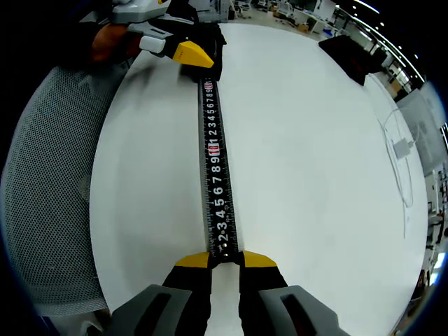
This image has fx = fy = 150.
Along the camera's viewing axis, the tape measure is 12.4 cm out.
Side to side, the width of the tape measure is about 2.3 cm.
